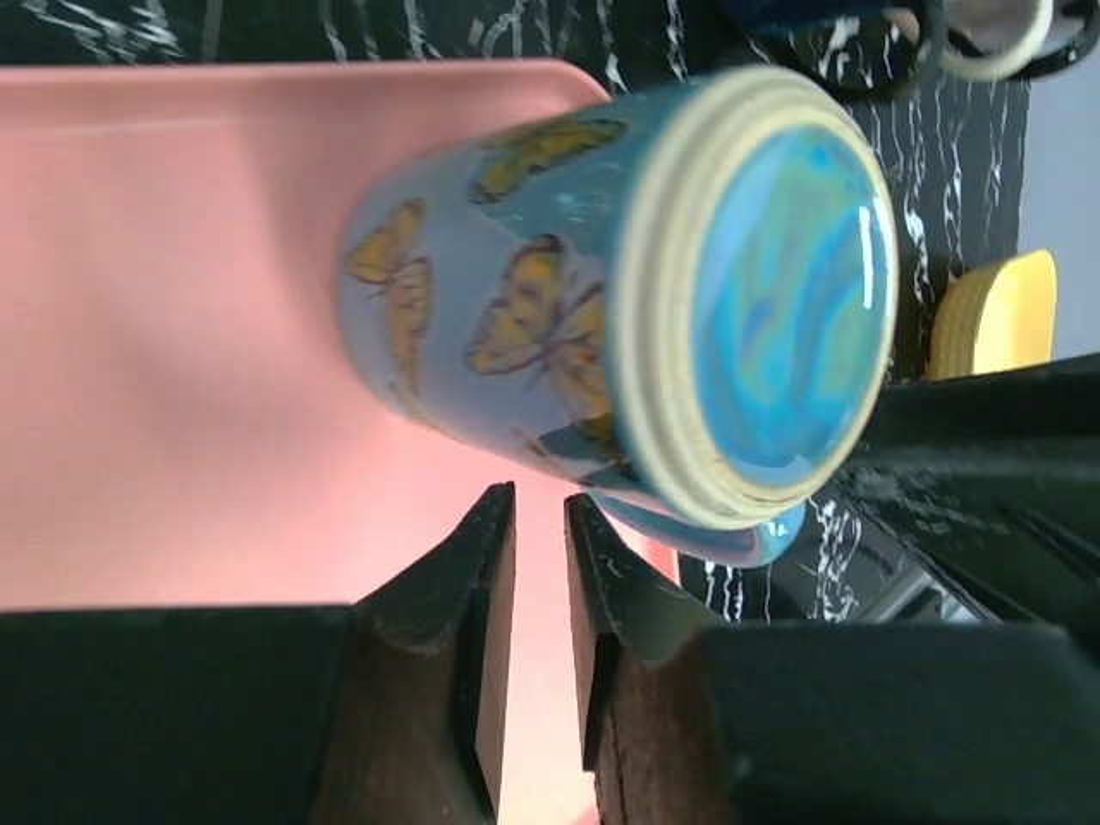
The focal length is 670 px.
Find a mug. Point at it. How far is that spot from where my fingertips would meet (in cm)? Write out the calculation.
Where the fingertips would meet: at (543, 505), depth ≈ 14.9 cm
Mug: at (568, 308), depth ≈ 10.7 cm
Forward = object depth - fingertip depth = 10.7 - 14.9 = -4.2 cm
Right of the fingertips ≈ 0.4 cm
Down from the fingertips ≈ -3.7 cm
Straight-line distance = √(forward² + right² + down²) = √((-4.2)² + 0.4² + (-3.7)²) = 5.6 cm
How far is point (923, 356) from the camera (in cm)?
43.3
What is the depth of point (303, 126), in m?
0.168
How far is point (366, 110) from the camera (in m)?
0.176
